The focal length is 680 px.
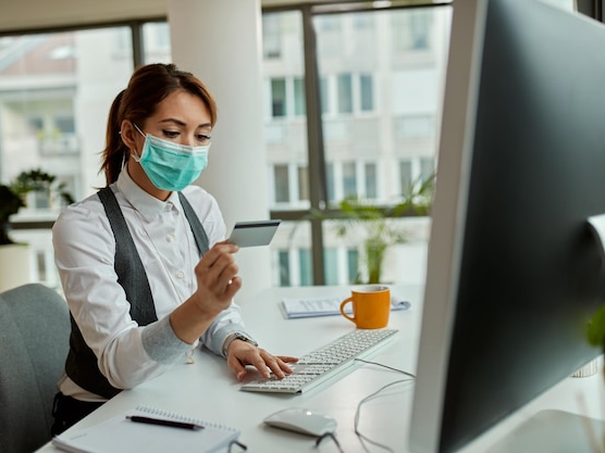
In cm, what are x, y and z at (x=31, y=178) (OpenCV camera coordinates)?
(-177, -31, 446)

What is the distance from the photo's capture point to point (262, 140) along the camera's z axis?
3.40 m

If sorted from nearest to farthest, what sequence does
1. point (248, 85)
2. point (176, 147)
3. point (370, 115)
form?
1. point (176, 147)
2. point (248, 85)
3. point (370, 115)

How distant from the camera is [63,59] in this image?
489 centimetres

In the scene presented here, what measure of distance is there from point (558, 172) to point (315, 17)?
13.0 ft

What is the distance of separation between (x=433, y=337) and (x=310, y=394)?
550 millimetres

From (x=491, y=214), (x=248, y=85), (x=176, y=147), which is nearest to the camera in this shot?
(x=491, y=214)

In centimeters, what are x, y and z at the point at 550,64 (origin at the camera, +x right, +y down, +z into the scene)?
(25, -17, 69)

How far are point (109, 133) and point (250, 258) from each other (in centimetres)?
169

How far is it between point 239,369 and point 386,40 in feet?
11.5

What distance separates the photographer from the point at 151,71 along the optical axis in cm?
167

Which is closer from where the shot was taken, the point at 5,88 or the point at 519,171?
the point at 519,171

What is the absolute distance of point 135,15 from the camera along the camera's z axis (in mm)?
4589

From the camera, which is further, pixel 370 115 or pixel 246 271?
pixel 370 115

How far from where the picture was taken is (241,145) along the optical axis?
331 centimetres

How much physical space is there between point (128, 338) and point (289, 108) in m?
3.43

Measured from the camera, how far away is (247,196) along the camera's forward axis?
3.33 meters

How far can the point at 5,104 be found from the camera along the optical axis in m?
5.01

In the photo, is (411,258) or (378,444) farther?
(411,258)

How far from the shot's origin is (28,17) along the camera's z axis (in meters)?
4.59

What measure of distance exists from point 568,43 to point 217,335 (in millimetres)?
1006

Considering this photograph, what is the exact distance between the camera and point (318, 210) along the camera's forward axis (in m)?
4.51

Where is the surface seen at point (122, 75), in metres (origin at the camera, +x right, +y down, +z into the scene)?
(-1.28, -1.07, 4.84)
